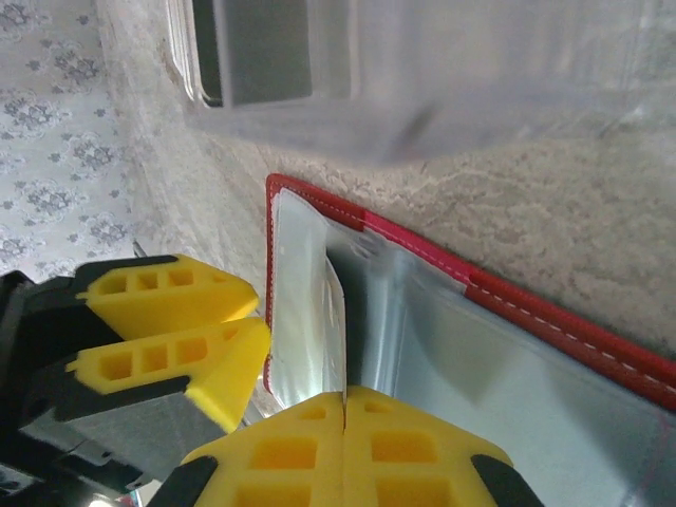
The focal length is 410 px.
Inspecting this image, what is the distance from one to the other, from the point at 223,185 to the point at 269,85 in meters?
0.082

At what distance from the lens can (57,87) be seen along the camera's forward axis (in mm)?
544

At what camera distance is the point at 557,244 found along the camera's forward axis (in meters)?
0.075

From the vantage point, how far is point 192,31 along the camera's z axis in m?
0.216

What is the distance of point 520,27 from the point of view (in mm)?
72

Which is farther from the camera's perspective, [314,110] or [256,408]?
[256,408]

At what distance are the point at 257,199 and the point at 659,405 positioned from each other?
161mm

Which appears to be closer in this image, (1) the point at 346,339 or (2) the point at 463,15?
(2) the point at 463,15

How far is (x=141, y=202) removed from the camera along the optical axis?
49.3 centimetres

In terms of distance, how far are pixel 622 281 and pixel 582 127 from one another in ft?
0.086

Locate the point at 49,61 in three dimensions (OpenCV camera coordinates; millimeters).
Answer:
(-378, -250, 532)

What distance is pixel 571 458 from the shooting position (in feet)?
0.251

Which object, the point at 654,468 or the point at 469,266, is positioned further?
the point at 469,266

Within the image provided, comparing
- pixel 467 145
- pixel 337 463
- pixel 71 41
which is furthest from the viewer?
pixel 71 41

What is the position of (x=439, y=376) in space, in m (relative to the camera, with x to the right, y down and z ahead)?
(0.025, 0.030, 0.102)

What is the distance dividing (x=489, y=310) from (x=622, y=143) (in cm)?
4.0

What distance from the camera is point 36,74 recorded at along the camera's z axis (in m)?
0.529

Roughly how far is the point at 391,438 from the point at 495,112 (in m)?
0.064

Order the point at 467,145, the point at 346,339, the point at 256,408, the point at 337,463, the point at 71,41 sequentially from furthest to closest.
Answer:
the point at 71,41
the point at 256,408
the point at 346,339
the point at 467,145
the point at 337,463

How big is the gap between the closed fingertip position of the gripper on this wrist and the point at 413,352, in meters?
0.026

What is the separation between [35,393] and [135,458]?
39mm

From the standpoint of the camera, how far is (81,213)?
0.600 meters

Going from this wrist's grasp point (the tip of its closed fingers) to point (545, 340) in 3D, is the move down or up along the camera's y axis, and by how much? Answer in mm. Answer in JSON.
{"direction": "up", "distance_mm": 19}

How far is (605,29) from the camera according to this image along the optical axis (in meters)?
0.062

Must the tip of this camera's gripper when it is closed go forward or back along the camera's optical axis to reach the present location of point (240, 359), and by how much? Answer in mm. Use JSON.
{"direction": "forward", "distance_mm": 51}

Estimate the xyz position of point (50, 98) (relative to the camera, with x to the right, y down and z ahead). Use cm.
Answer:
(-38.4, -20.6, 54.3)

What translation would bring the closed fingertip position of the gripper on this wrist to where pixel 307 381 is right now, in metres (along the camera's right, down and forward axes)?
(-0.013, 0.012, 0.059)
